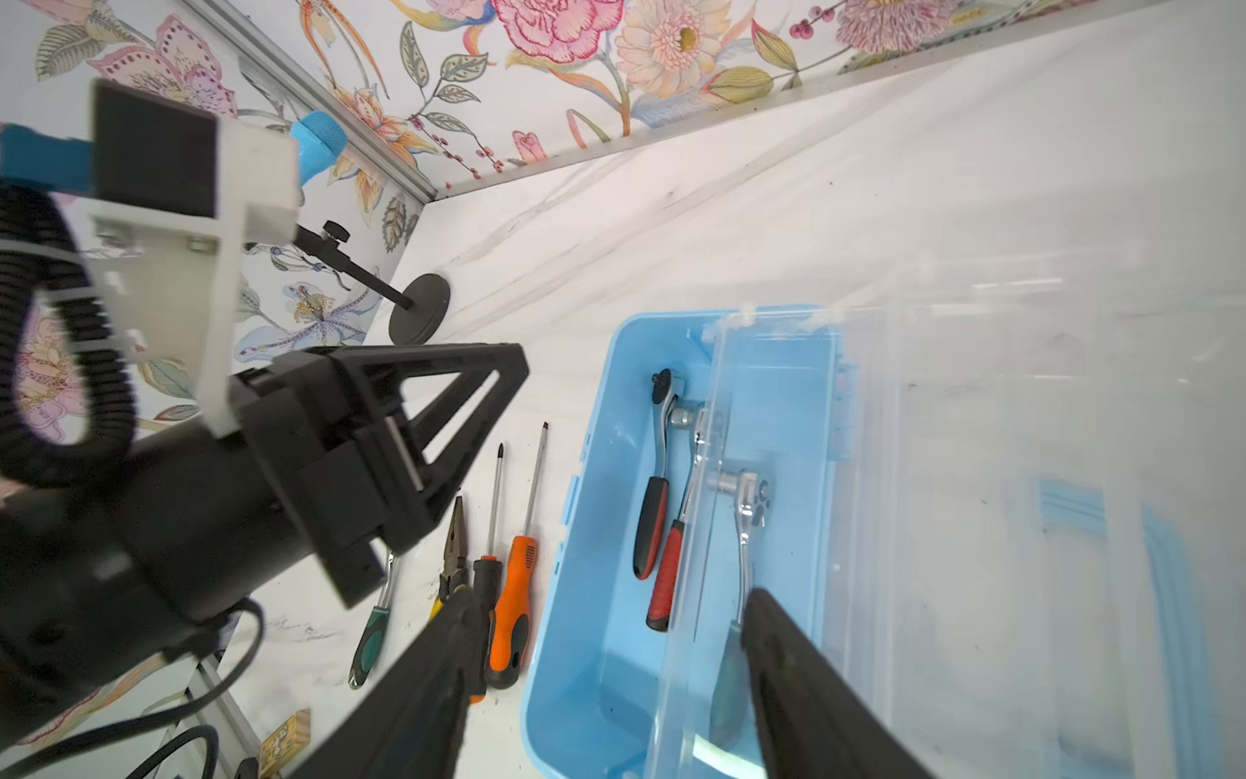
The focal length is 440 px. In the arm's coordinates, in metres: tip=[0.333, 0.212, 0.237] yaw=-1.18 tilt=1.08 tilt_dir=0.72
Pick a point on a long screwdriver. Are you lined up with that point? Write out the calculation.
Long screwdriver: pixel (513, 620)
Where the gripper would land if it went straight down: (795, 626)
Error right in the image ≈ -0.204 m
Error up in the image ≈ 0.006 m
Image right, in the arm's axes = (cos(yaw), sin(yaw)) = (cos(-1.18), sin(-1.18)) = (0.381, -0.925)
Image up, in the arm's axes = (-sin(yaw), cos(yaw)) = (0.925, 0.381)
Move = error right × image right + error up × image up = -0.204 × (0.381, -0.925) + 0.006 × (0.925, 0.381) = (-0.072, 0.191) m
New position = tip + move = (0.333, 0.212) + (-0.072, 0.191) = (0.261, 0.403) m
Length of the move = √((-0.072)² + 0.191²) = 0.204 m
Lined up (within 0.02 m)? 0.204 ≥ 0.02, so no
